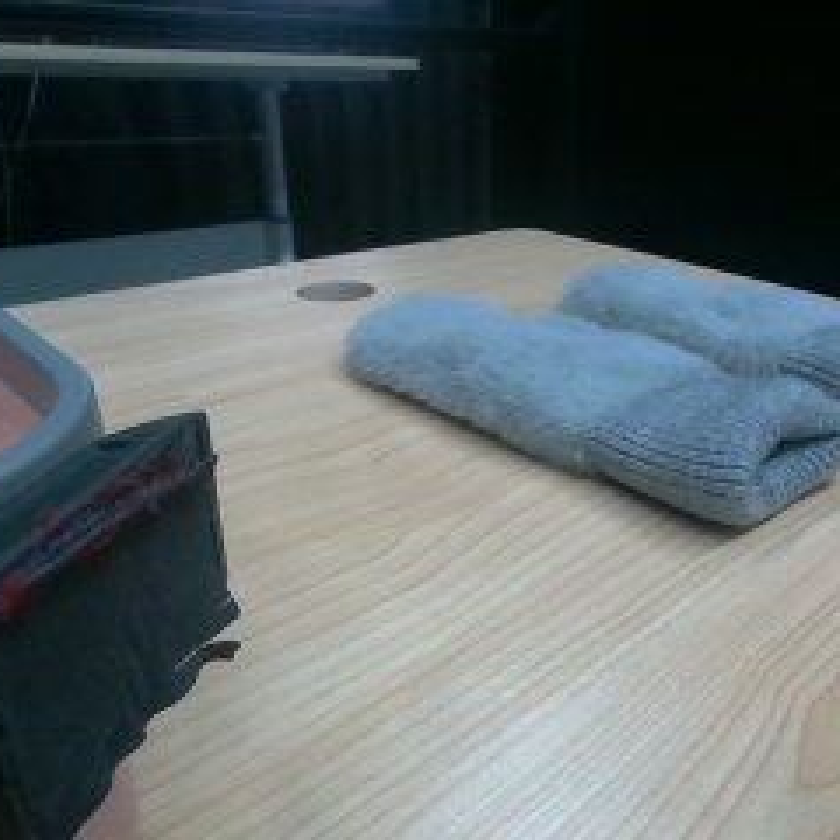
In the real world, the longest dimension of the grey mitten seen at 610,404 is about 208 millimetres.
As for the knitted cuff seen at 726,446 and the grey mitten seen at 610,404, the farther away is the grey mitten.
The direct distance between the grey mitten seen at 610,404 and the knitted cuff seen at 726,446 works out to 53 millimetres.
